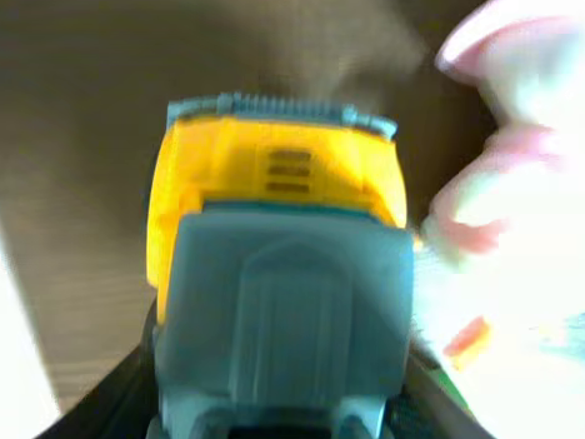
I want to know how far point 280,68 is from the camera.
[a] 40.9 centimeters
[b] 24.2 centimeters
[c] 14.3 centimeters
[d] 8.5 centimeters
c

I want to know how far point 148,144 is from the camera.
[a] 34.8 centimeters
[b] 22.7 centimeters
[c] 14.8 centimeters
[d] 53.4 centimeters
c

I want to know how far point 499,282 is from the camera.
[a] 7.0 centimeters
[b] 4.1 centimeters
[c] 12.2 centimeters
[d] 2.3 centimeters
c

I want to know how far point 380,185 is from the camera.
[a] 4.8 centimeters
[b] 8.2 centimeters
b

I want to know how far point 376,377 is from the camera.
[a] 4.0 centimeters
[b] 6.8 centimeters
b

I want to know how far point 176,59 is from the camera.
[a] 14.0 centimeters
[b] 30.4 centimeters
a

